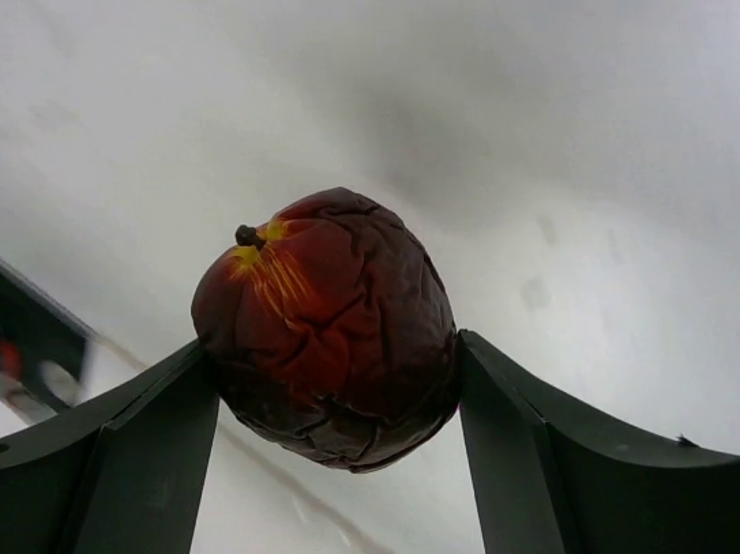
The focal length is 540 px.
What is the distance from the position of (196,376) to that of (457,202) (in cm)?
13.1

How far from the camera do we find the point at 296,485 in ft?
1.02

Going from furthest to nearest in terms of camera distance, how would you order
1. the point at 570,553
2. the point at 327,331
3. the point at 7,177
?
the point at 7,177
the point at 327,331
the point at 570,553

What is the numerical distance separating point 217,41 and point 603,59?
0.16m

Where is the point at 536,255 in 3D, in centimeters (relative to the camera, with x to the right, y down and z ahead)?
(6.5, -0.8, 21.0)

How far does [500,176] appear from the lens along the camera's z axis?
8.05 inches

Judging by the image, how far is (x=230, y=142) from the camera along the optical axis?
0.25m

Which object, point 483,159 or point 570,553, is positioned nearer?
point 570,553

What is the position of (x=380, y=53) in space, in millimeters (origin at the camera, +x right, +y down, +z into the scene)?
(4, -86, 205)

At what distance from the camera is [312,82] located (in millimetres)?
220

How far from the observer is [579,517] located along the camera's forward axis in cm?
6.6

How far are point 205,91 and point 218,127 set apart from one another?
1.7 centimetres

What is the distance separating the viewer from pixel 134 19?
24.2cm

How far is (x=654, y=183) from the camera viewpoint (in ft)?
0.61

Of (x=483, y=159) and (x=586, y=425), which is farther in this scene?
(x=483, y=159)

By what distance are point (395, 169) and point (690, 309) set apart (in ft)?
0.40

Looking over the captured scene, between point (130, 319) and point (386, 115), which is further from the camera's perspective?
point (130, 319)

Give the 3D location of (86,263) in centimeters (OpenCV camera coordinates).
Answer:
(-17.1, -0.8, 31.7)

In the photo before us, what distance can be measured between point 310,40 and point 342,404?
0.16 meters

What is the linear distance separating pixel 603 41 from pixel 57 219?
30.0 centimetres

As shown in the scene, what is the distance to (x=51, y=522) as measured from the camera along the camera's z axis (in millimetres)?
64

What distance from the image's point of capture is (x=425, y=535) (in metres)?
0.29

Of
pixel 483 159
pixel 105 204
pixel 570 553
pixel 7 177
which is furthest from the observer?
pixel 7 177
